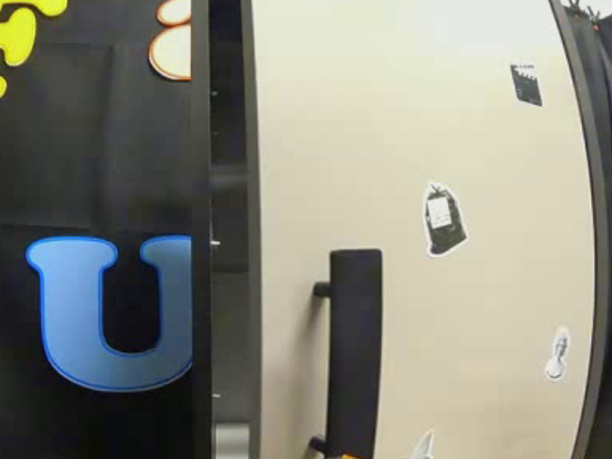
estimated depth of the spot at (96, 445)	29.9in
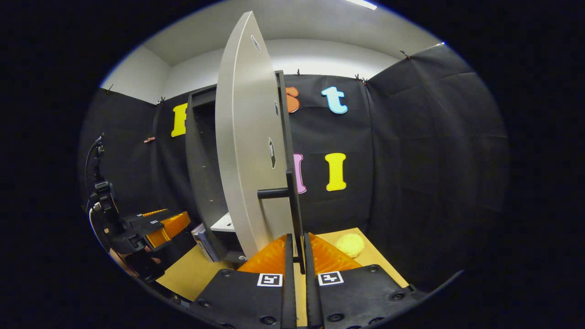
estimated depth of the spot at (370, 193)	45.0in
